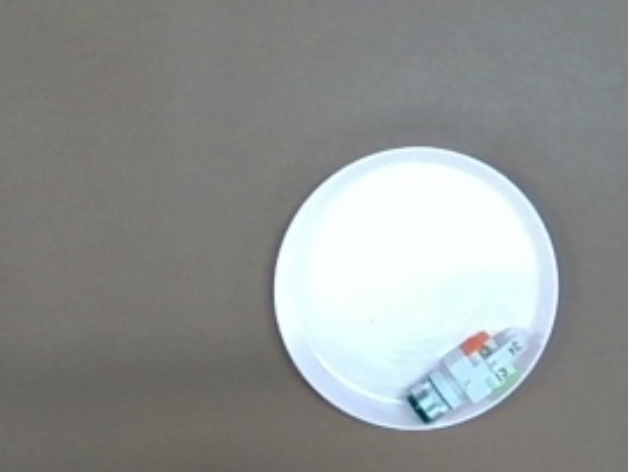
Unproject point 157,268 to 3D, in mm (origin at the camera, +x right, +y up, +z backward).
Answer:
(-106, -23, -611)

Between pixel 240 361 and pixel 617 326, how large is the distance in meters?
0.255

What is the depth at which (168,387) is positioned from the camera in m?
0.613

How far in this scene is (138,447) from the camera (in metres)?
0.615

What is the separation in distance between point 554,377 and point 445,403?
0.276 feet

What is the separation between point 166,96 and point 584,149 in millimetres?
276

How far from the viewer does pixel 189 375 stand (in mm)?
612

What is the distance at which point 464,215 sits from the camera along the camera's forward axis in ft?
1.964

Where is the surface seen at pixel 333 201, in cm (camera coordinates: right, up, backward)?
(1.3, 2.2, -60.0)

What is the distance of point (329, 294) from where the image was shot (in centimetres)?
60.2

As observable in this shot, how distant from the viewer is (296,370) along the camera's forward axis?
2.000ft

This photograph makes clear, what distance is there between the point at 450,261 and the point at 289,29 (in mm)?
183

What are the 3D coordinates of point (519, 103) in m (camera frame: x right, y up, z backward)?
(0.133, 0.084, -0.599)

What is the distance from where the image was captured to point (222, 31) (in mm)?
605

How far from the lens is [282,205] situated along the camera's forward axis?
60.7 centimetres

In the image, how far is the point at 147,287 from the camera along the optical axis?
611mm

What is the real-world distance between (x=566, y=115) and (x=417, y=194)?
0.356 ft

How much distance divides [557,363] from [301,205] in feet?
0.664
